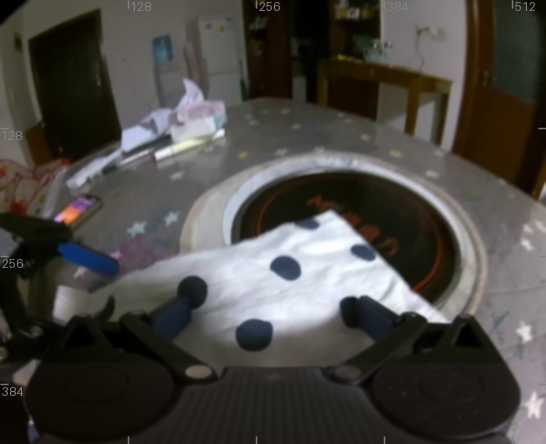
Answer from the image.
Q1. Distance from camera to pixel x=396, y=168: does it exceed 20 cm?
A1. yes

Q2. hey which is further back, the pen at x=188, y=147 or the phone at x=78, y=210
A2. the pen

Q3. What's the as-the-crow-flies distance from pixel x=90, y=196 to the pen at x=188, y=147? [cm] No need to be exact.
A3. ~19 cm

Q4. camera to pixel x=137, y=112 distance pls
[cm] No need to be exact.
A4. ~279 cm

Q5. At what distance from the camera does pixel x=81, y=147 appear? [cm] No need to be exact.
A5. ~260 cm

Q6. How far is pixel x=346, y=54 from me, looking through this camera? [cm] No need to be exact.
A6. ~204 cm

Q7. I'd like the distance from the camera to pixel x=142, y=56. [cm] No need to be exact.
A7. ~235 cm

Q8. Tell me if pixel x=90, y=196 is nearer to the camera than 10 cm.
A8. no

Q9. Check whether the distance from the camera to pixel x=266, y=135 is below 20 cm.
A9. no

